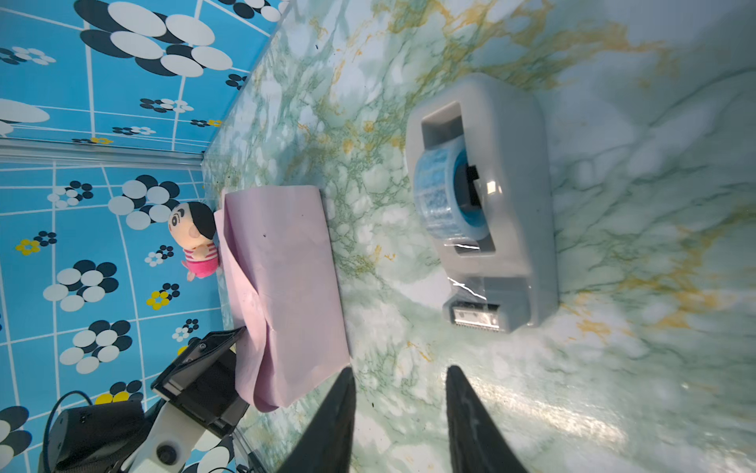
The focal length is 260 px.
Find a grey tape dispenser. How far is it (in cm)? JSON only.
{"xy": [476, 133], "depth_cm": 10.9}
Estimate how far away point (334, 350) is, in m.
0.268
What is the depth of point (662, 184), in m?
0.109
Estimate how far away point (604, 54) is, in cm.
11.8
